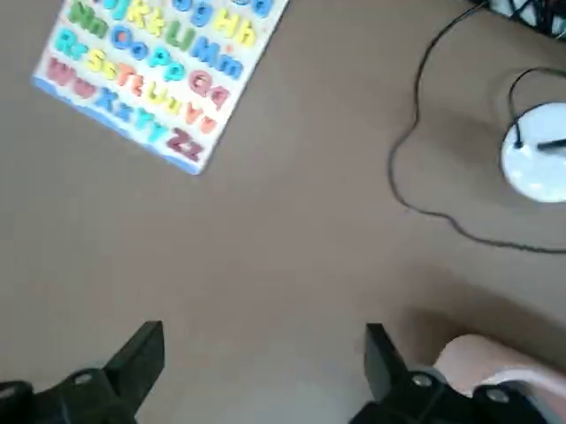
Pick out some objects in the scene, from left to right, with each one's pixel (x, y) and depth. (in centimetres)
colorful alphabet puzzle board: [168, 76]; 51.4 cm
white round base: [539, 176]; 48.0 cm
black cable: [554, 71]; 47.3 cm

